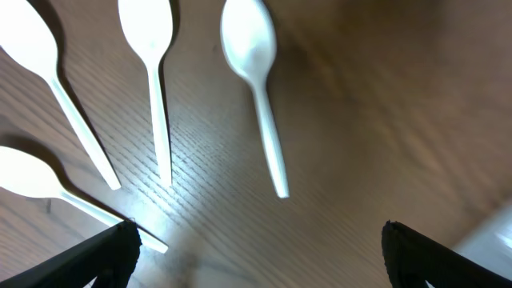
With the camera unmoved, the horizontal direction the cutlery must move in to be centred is right.
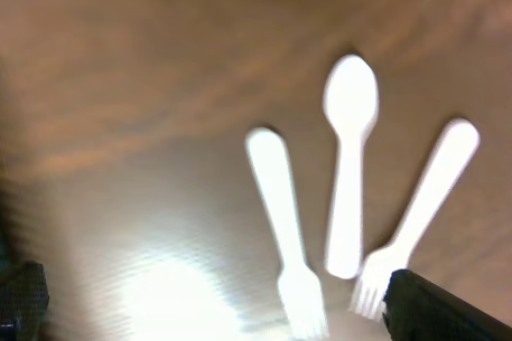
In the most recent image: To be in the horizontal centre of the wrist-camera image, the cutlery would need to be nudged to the left.
